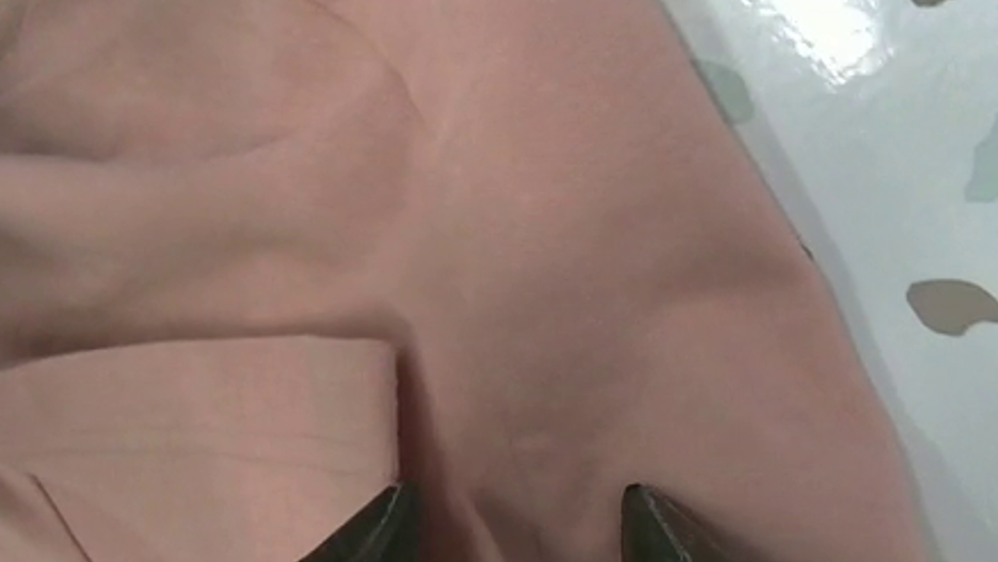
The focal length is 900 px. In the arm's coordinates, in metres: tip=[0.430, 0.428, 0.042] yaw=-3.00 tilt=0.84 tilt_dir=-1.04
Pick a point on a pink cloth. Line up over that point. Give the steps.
Pink cloth: pixel (243, 170)
Where the gripper would land: (550, 491)
Gap right in the picture ~ -0.057 m
Gap up in the picture ~ 0.059 m
Picture right, in the arm's axes = (cos(yaw), sin(yaw)) = (cos(-3.00), sin(-3.00)) = (-0.990, -0.141)
Picture up, in the arm's axes = (-sin(yaw), cos(yaw)) = (0.141, -0.990)
Move = gap right * picture right + gap up * picture up = -0.057 * (-0.990, -0.141) + 0.059 * (0.141, -0.990) = (0.065, -0.050) m
Goal = tip + move = (0.430, 0.428) + (0.065, -0.050) = (0.495, 0.378) m
Distance to move = sqrt(0.065**2 + (-0.050)**2) = 0.082 m
Lined up to begin with (within 0.02 m)? 0.082 >= 0.02, so no
